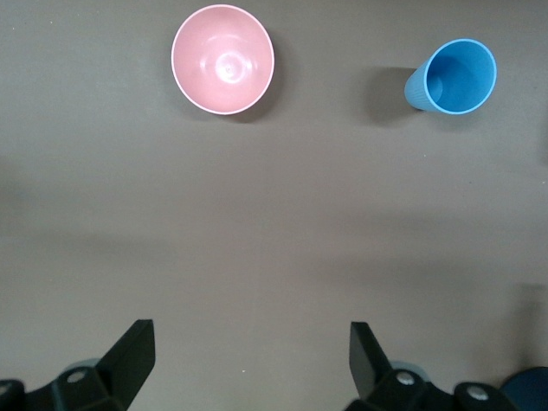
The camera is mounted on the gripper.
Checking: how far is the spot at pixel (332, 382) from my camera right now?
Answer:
58.8cm
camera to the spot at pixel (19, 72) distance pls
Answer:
50.2cm
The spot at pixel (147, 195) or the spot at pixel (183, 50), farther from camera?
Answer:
the spot at pixel (147, 195)
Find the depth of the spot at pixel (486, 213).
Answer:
51.8cm
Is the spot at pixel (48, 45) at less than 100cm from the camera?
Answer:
yes
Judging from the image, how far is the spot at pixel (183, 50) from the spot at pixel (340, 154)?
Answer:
26.5cm
